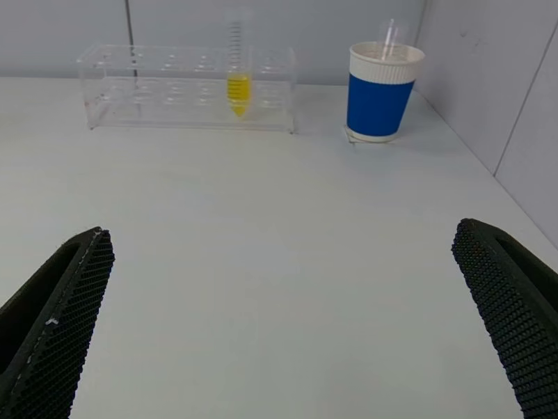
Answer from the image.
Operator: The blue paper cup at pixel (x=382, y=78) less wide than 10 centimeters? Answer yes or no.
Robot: yes
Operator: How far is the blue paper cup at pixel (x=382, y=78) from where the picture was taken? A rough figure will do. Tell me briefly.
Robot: The depth is 45 centimeters.
